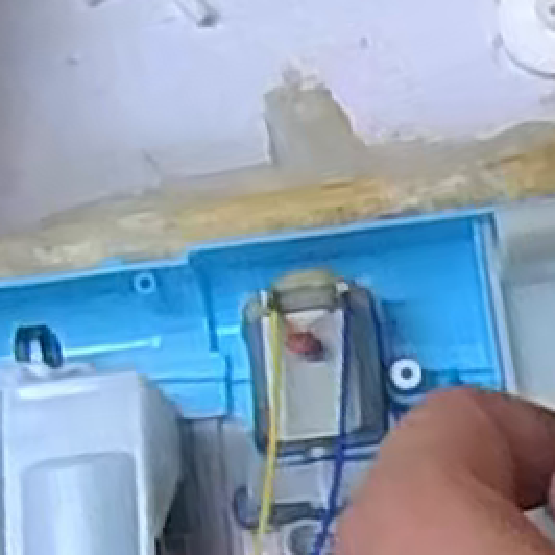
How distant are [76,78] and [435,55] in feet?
0.236

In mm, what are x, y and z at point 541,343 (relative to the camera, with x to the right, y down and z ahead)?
(41, 10, 216)

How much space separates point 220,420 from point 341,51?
0.089 m

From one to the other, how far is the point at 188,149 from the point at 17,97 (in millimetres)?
37

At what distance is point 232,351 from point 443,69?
8.1 centimetres

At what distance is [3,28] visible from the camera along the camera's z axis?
290mm

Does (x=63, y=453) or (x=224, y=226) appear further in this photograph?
(x=224, y=226)

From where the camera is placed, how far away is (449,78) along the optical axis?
0.273 m

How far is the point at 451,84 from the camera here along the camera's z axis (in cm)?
27.3

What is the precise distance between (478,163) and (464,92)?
5.3 cm

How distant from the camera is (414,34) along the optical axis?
0.278 meters

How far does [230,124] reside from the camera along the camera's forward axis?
276 millimetres

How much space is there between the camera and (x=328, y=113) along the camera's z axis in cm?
23.5

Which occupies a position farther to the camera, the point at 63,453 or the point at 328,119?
the point at 328,119

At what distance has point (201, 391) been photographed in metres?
0.226

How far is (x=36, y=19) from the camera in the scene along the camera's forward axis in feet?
0.949

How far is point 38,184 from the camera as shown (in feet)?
0.901

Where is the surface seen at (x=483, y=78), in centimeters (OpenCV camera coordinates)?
(4.0, -3.9, 27.2)

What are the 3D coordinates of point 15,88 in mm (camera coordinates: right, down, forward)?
(-52, -38, 284)

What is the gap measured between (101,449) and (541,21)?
13.2 centimetres
